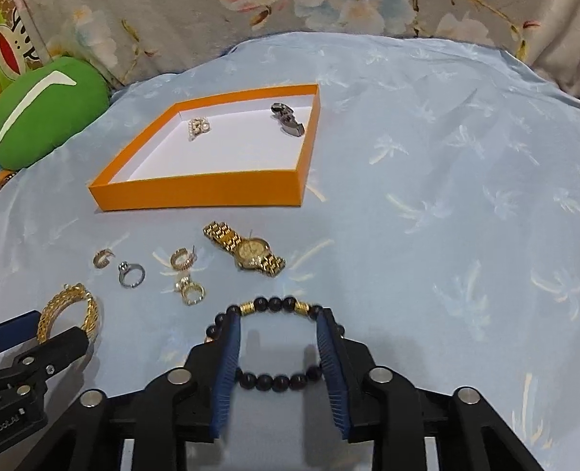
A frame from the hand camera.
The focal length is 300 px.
The light blue bedspread seen at (x=468, y=212) — depth? 194 millimetres
Estimate the distance that separates the surface at (x=274, y=465) and the light blue bedspread seen at (x=468, y=212). 205 millimetres
the surface at (x=274, y=465) vs the surface at (x=91, y=209), which is further away the surface at (x=91, y=209)
